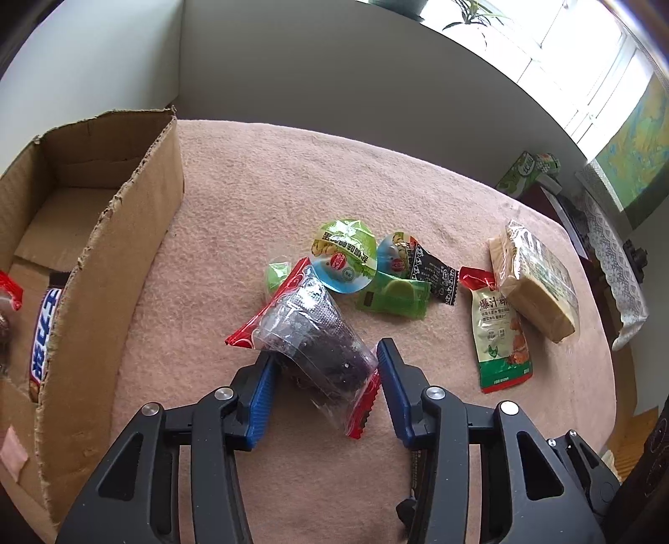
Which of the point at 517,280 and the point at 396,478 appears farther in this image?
the point at 517,280

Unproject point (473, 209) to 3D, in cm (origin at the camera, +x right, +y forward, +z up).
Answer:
(15.9, 24.6, 7.7)

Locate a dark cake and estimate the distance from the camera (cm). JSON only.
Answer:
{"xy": [312, 335], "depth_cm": 9.9}

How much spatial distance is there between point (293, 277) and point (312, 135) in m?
0.18

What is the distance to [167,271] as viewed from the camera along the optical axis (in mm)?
125

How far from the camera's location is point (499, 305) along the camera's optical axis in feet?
0.55

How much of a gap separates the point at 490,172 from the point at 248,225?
3.060 ft

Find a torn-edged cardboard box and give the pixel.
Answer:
(109, 234)

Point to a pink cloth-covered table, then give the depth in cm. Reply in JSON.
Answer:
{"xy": [292, 175], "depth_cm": 19.0}

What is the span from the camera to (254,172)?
18.0 cm

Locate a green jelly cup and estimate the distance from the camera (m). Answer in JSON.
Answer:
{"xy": [345, 251], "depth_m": 0.142}

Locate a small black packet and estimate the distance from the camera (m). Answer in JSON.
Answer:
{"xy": [432, 274], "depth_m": 0.159}

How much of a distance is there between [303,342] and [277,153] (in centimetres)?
17.0

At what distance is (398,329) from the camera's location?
0.15m

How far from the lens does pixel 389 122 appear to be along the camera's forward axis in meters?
0.61

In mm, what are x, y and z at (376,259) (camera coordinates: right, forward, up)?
(27, 149, 11)

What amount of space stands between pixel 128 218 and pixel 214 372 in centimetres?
8.0

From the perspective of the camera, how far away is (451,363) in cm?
14.6

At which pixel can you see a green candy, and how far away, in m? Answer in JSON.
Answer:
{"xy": [392, 296], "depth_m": 0.148}

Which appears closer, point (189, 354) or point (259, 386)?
point (259, 386)

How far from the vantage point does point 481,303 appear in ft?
0.56

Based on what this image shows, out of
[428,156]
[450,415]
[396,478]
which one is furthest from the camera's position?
[428,156]

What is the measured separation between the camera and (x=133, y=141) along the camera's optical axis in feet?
0.37
